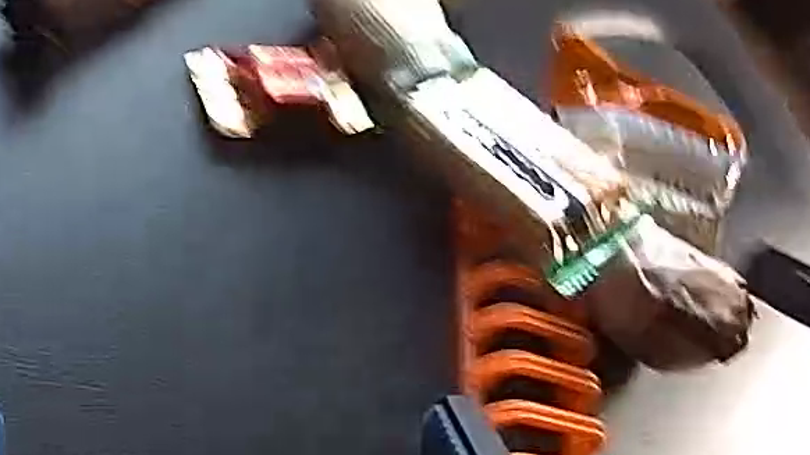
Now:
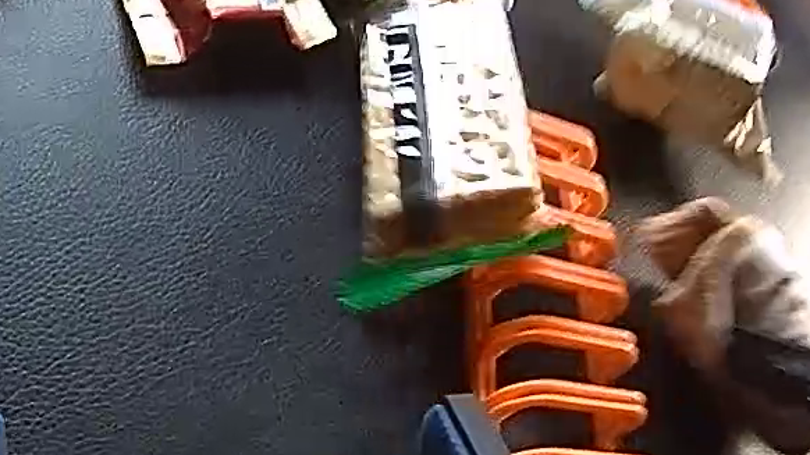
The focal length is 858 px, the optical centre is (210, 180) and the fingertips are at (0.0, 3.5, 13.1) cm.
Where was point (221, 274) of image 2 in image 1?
[266, 322]
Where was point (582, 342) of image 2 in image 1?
[556, 378]
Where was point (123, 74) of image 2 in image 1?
[193, 140]
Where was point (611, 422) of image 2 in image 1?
[579, 441]
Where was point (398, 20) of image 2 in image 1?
[425, 112]
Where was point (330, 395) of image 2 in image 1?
[348, 430]
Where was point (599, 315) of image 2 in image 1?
[570, 358]
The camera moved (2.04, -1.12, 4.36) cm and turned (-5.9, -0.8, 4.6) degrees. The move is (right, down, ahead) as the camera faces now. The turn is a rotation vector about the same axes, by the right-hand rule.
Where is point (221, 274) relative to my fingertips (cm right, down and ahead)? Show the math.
Same point in image 1: (266, 322)
Lens distortion: small
Without the rotation = (266, 322) rotated by (5.9, 0.8, -4.6) degrees = (285, 227)
Shift in x = 285 − 221 = 64 px
Pixels from centre = 285 − 210 = 75 px
Depth = (focal length × move right − pixels from centre × move ahead) / shift = (858 × 2.04 − 75 × 4.36) / 64 = (1750.32 − 327) / 64 = 1423.32 / 64 = 22.2 cm
Right of the camera = (x − centre x) × depth / focal length = (221 − 210) × 22.2 / 858 = 0.3 cm
Down from the camera = (y − centre y) × depth / focal length = (274 − 180) × 22.2 / 858 = 2.4 cm
From the fingertips = (right, down, depth) − fingertips = (0.3, 2.4, 22.2) − (0.0, 3.5, 13.1) = (0.3, -1.1, 9.1) cm
Is that point where the fingertips would close? no
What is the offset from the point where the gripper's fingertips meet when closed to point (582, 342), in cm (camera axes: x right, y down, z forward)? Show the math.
Same point in image 1: (556, 378)
Lens distortion: too large to triangulate
Depth ≈ 22.0 cm
Right of the camera ≈ 10.4 cm
Down from the camera ≈ 4.5 cm
From the fingertips = (right, down, depth) − fingertips = (10.4, 4.5, 22.0) − (0.0, 3.5, 13.1) = (10.4, 1.0, 8.9) cm
Is that point where the fingertips would close? no
